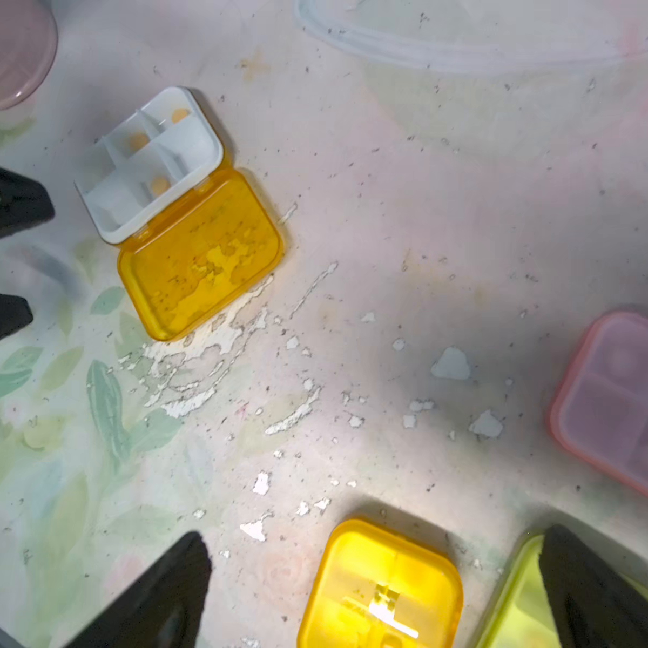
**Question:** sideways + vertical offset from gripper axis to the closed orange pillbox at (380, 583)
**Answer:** 7 millimetres right, then 96 millimetres down

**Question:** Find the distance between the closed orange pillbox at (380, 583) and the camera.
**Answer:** about 181 millimetres

